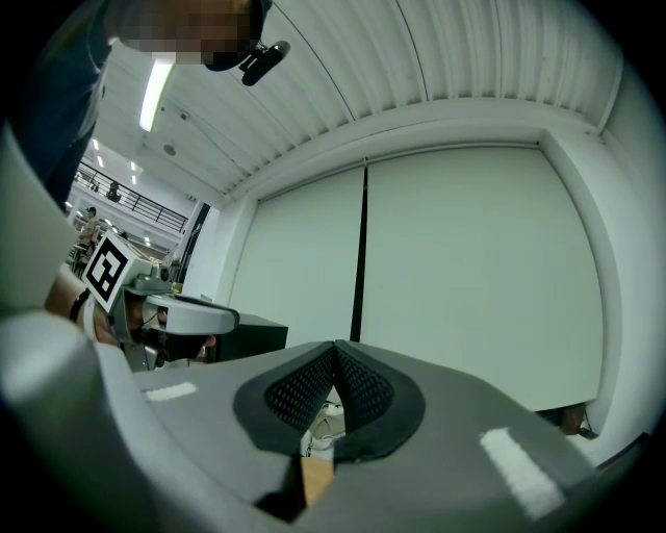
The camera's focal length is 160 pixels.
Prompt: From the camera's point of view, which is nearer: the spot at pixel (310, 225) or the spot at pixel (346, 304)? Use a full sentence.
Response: Of the spot at pixel (310, 225) and the spot at pixel (346, 304), nearest the camera position is the spot at pixel (346, 304).

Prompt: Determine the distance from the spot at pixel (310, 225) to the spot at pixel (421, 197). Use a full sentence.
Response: The segment joining the spot at pixel (310, 225) and the spot at pixel (421, 197) has a length of 101.1 cm.

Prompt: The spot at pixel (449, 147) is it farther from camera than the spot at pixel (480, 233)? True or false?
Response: true

